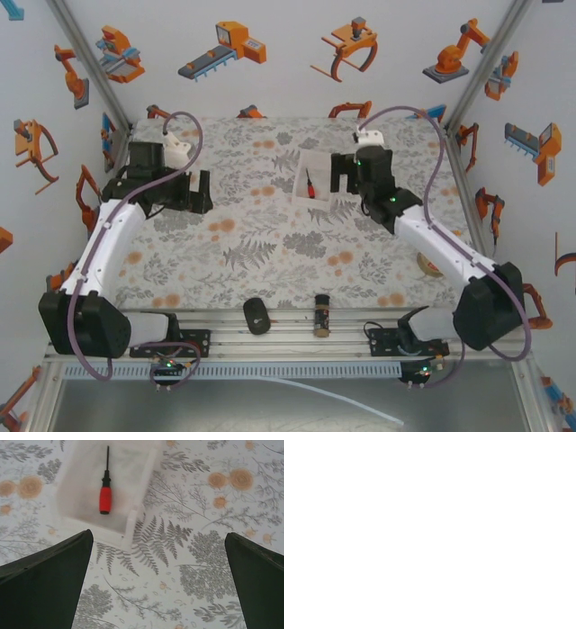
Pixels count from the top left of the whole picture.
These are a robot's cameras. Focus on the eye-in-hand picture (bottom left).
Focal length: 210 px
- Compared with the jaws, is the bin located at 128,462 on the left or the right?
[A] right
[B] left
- [B]
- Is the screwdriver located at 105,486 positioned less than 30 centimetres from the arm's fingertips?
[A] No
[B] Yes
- [B]
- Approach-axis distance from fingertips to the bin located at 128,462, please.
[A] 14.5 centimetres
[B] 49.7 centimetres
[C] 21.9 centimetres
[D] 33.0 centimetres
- [C]
